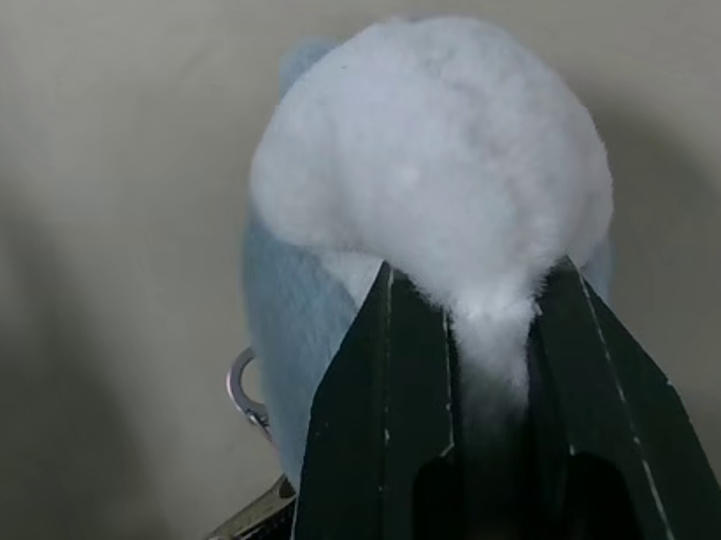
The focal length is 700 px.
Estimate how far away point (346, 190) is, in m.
0.086
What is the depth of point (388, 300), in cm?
7.4
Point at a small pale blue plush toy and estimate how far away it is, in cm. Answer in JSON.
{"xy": [428, 149], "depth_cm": 7.8}
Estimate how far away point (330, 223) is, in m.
0.090
